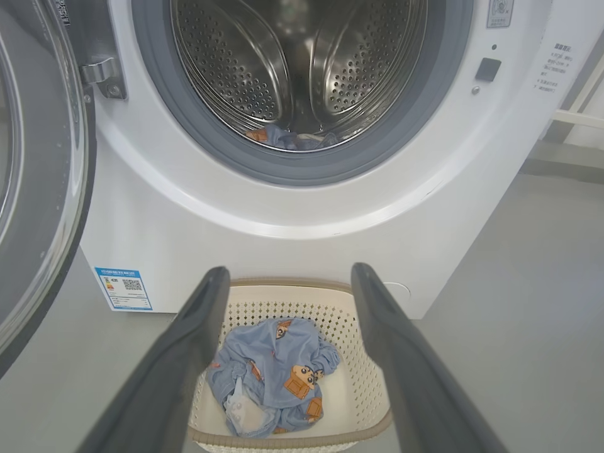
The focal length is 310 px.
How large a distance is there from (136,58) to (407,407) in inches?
13.50

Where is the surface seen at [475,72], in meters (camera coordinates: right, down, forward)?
(0.179, -0.160, 0.318)

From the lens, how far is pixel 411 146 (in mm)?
372

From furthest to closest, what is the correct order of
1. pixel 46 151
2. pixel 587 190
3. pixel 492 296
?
pixel 587 190 > pixel 492 296 > pixel 46 151

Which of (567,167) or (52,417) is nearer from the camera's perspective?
(52,417)

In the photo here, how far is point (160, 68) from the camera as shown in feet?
0.97

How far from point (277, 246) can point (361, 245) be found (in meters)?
0.12

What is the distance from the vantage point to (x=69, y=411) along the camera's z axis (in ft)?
1.39

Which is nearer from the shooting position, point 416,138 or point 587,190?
point 416,138

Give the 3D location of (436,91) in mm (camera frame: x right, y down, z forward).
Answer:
(143, -144, 329)

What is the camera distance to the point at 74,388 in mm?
445

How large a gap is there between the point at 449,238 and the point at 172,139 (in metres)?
0.39

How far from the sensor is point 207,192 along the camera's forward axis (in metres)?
0.39

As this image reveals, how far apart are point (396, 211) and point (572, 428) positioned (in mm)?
469

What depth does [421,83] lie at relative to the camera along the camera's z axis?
1.084 feet

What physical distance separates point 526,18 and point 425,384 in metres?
0.37

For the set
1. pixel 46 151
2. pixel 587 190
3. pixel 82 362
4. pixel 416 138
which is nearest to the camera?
pixel 46 151

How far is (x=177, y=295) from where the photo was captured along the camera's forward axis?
503 millimetres

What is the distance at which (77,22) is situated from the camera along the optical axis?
0.24 m

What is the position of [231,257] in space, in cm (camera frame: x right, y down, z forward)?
(-10.4, 4.4, 45.0)

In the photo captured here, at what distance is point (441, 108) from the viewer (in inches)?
13.55

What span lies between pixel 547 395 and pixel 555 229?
0.60 metres

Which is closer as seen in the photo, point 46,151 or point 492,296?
point 46,151
